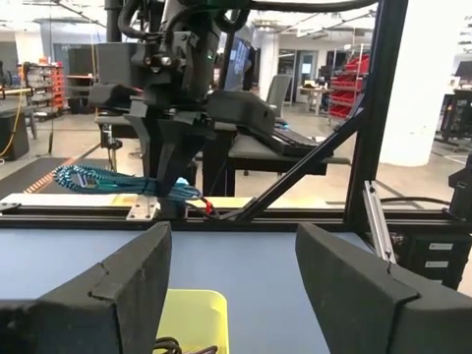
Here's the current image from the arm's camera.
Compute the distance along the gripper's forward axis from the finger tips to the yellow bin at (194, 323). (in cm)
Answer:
Approximately 17.9 cm
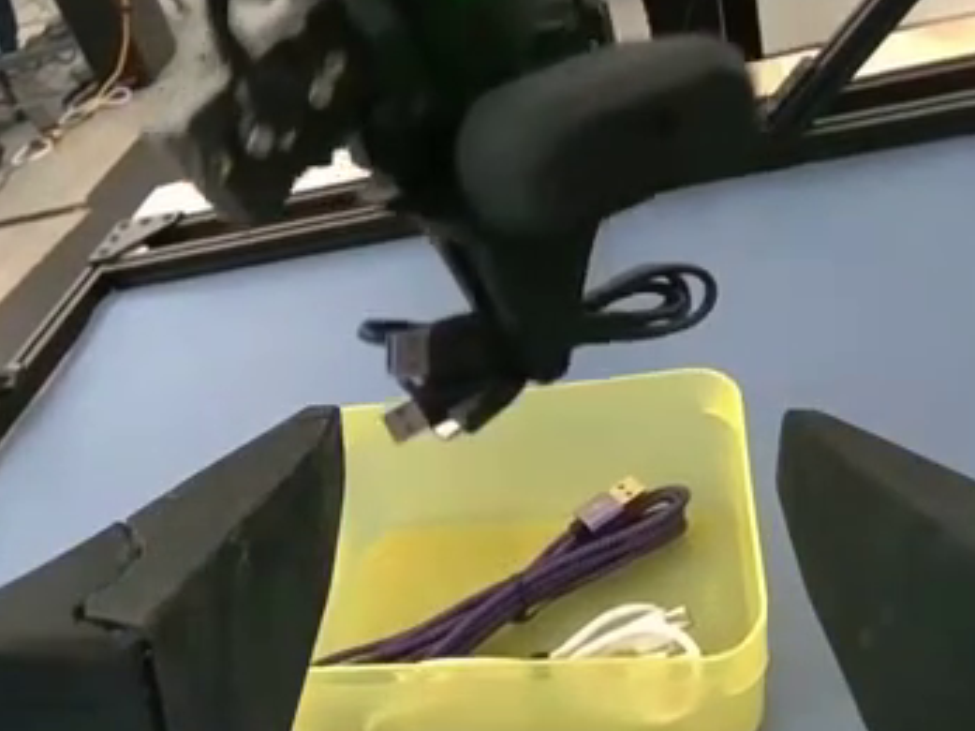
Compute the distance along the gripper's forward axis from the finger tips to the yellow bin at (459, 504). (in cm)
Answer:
Approximately 25.7 cm
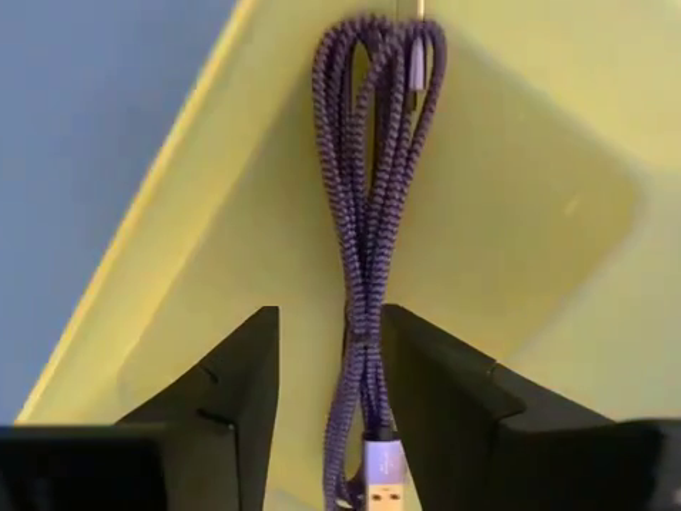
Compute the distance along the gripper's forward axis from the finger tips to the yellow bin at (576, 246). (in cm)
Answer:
Approximately 3.7 cm
